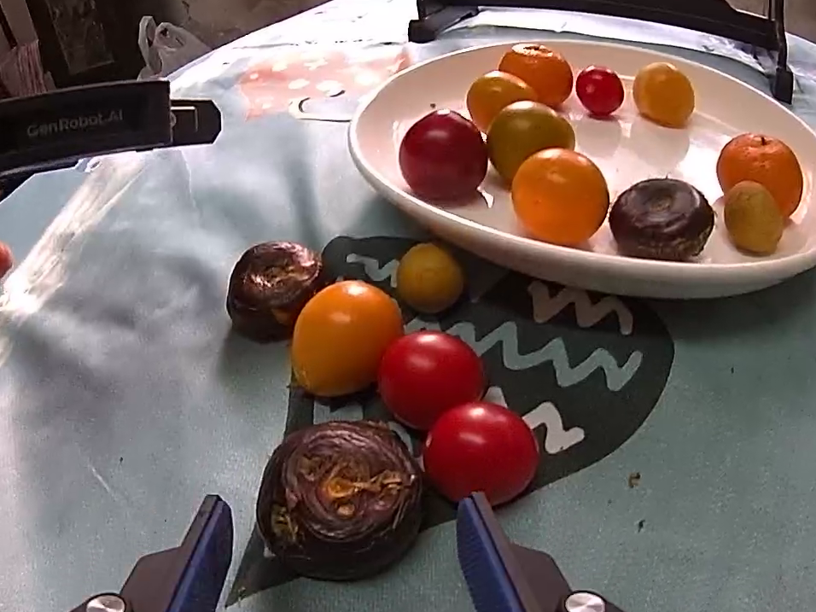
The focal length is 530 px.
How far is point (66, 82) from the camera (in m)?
1.509
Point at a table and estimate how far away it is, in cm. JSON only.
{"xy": [780, 500], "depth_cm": 11.3}
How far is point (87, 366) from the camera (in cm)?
22.0
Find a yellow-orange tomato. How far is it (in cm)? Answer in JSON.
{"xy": [346, 338], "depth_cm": 16.2}
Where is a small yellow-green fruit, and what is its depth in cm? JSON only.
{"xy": [428, 277], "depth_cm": 18.3}
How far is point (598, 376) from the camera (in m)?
0.160
